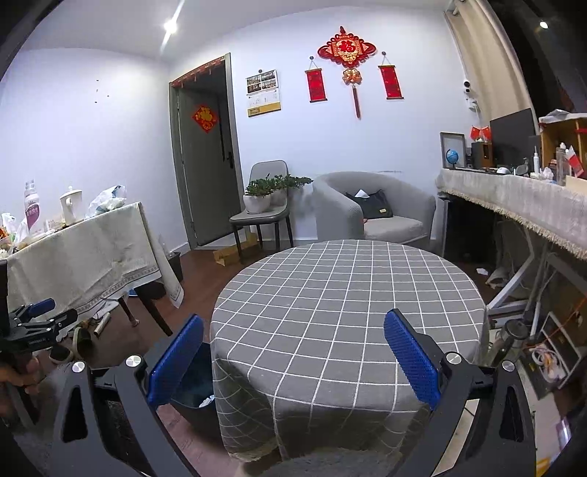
<question>Give the depth of the point at (175, 314) relative to the camera.
A. 1.2 m
B. 0.6 m
C. 0.3 m
D. 2.7 m</question>
<answer>A</answer>
<question>Give the depth of the point at (384, 301) relative to the camera.
A. 0.3 m
B. 0.2 m
C. 0.7 m
D. 0.1 m</question>
<answer>A</answer>
<question>Give the depth of the point at (346, 266) relative to the camera.
A. 0.5 m
B. 1.7 m
C. 0.7 m
D. 1.1 m</question>
<answer>A</answer>
<question>Give the depth of the point at (177, 196) relative to the camera.
A. 1.5 m
B. 3.4 m
C. 2.3 m</question>
<answer>C</answer>
<question>Give the depth of the point at (365, 388) relative to the camera.
A. 0.3 m
B. 0.2 m
C. 0.5 m</question>
<answer>B</answer>
